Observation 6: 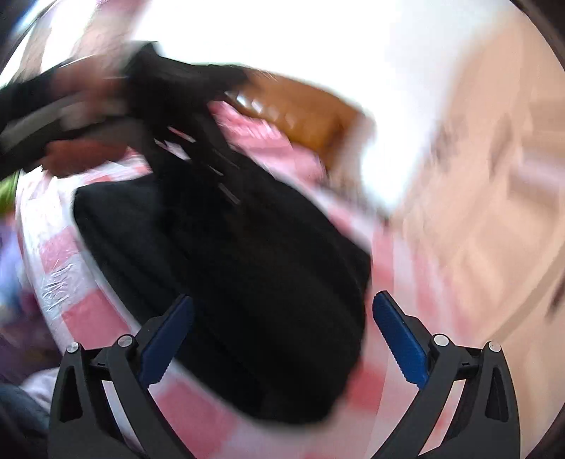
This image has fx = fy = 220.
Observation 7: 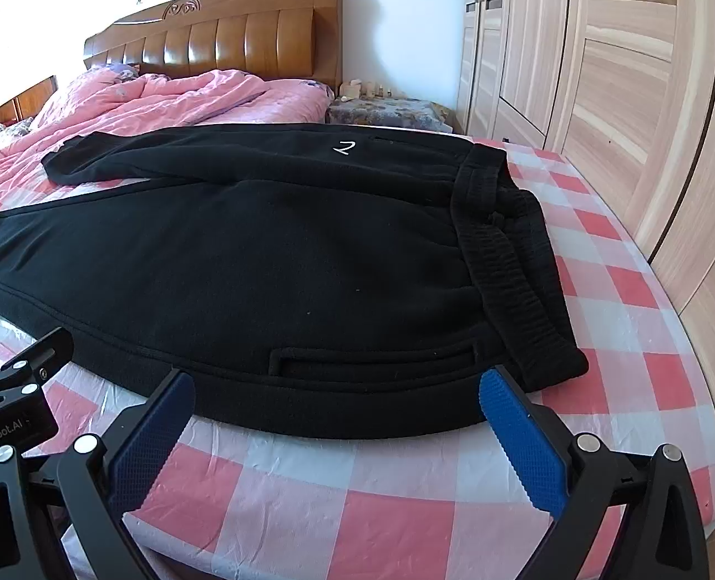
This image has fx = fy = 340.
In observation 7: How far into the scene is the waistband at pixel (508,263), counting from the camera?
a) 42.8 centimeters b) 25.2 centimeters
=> b)
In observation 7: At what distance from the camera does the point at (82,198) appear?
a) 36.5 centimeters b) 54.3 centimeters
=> a)
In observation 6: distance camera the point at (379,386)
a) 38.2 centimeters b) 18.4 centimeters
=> b)
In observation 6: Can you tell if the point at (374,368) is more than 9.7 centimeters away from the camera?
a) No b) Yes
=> b)
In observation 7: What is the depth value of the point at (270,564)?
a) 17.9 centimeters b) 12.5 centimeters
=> b)
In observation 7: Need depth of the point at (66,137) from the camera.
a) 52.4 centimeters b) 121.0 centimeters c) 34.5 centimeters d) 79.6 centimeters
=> d)
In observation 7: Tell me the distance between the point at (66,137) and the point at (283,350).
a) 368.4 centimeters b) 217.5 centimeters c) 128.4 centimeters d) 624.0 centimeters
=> c)
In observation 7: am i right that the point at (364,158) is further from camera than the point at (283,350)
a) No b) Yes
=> b)
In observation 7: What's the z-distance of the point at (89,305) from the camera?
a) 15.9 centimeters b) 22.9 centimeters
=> b)
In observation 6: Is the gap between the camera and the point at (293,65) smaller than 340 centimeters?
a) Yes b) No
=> a)
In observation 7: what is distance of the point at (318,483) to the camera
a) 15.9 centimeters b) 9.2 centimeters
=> a)
